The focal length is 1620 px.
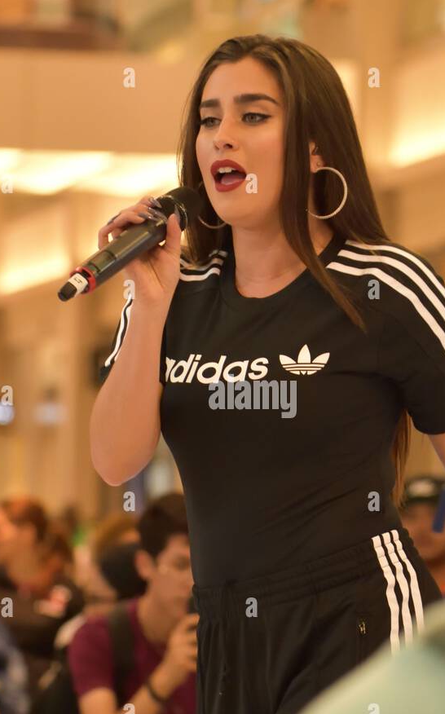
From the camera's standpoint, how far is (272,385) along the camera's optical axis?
5.32 feet

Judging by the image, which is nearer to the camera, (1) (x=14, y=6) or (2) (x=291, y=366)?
(2) (x=291, y=366)

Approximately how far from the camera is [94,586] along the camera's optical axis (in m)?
4.48

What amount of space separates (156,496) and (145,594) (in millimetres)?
228

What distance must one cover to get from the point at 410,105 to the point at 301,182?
1006 centimetres

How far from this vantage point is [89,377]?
14564 mm

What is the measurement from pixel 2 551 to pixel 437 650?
649 centimetres

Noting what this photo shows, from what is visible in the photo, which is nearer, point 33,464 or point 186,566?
point 186,566

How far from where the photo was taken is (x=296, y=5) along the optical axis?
449 inches

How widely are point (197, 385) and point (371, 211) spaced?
0.29 meters

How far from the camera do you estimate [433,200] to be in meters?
11.5

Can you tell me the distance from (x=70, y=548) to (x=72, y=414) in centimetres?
789

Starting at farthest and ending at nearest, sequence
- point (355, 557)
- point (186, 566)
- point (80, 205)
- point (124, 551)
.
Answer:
1. point (80, 205)
2. point (124, 551)
3. point (186, 566)
4. point (355, 557)

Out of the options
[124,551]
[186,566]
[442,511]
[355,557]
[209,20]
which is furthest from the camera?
[209,20]

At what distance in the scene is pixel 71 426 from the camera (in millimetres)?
14851

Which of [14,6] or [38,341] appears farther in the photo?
[38,341]

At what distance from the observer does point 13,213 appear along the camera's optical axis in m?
15.5

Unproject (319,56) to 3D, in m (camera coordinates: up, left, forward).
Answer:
(0.33, -0.10, 1.77)

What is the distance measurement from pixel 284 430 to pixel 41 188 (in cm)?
1196

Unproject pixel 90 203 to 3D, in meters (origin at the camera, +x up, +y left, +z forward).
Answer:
(1.29, 1.11, 13.69)

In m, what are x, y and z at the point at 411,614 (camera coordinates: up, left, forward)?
(-0.26, -0.19, 1.62)

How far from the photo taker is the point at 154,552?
355cm

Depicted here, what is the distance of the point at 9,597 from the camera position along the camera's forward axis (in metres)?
5.35
